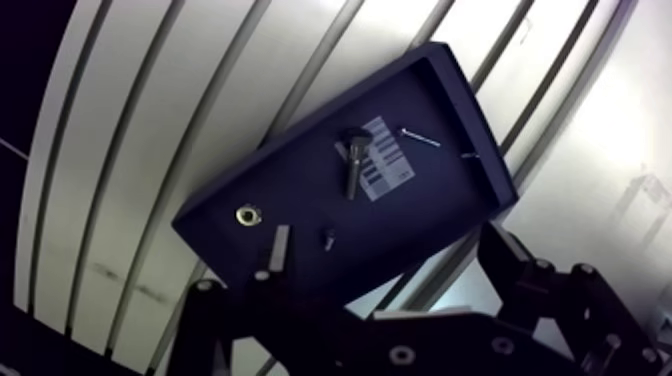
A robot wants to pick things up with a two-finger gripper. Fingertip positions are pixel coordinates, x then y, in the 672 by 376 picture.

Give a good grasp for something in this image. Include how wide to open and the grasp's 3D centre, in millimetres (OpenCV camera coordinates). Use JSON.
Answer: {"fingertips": [[330, 157], [376, 158]], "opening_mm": 30, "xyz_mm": [21, -22, 252]}

